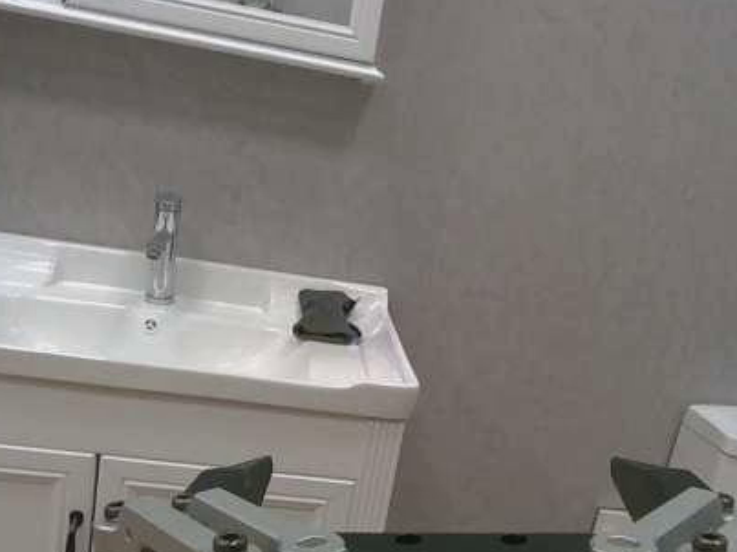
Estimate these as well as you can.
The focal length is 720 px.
Measured from the camera, the spot at pixel [648, 371] is 1.43 metres away.
Measured from the camera, the spot at pixel [613, 302] is 1.39 metres away.
Measured from the camera, the towel @ [324, 317] is 1.21 metres away.
Measured from the camera, the spot at pixel [725, 114] is 1.32 metres away.
Measured from the camera, the spot at pixel [470, 490] is 1.45 metres away.
Measured from the camera, the spot at pixel [611, 116] is 1.31 metres away.
Straight-line distance, the spot at pixel [613, 302] to the towel @ [324, 317]: 0.59 metres.
Between the spot at pixel [591, 99] and the spot at pixel [308, 368], the one more in the foreground is the spot at pixel [308, 368].
